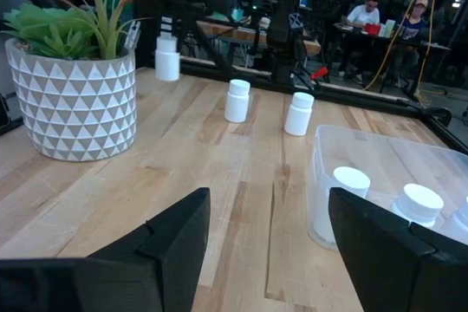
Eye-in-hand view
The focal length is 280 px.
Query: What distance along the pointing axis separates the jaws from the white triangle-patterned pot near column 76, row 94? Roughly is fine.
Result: 21 cm
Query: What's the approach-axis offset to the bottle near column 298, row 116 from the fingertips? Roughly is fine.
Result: 40 cm
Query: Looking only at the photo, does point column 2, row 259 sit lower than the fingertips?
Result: yes
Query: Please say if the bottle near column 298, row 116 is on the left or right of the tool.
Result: right
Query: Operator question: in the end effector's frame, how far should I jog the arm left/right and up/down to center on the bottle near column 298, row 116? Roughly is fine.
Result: 7 cm to the right, 6 cm down
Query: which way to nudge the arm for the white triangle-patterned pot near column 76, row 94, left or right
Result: left
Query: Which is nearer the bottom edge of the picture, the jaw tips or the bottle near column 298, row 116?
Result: the jaw tips
